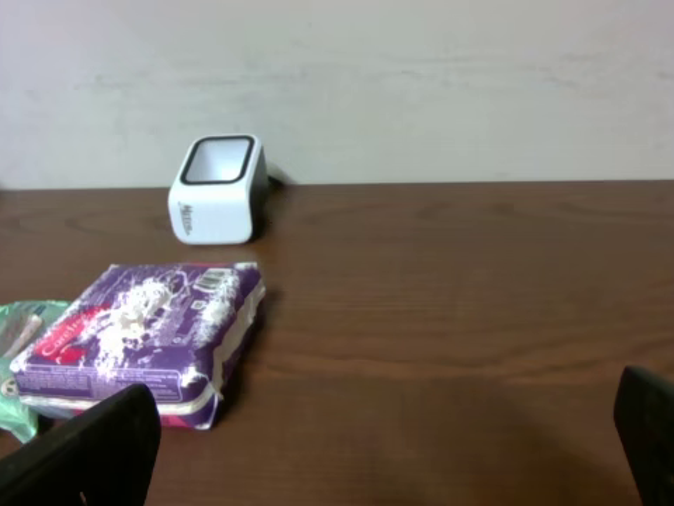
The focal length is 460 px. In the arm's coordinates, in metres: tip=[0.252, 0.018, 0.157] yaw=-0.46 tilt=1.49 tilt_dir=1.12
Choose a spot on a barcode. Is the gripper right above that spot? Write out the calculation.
Barcode: at (212, 279)
Where the gripper would land: below the image
Error right in the image ≈ -0.128 m
Error up in the image ≈ 0.219 m
Image right, in the arm's axes = (cos(yaw), sin(yaw)) = (cos(-0.46), sin(-0.46)) = (0.896, -0.444)
Image up, in the arm's axes = (-sin(yaw), cos(yaw)) = (0.444, 0.896)
Move = error right × image right + error up × image up = -0.128 × (0.896, -0.444) + 0.219 × (0.444, 0.896) = (-0.017, 0.253) m
New position = tip + move = (0.252, 0.018) + (-0.017, 0.253) = (0.235, 0.271) m
Distance to move = √((-0.017)² + 0.253²) = 0.254 m
Lined up (within 0.02 m)? 0.254 ≥ 0.02, so no
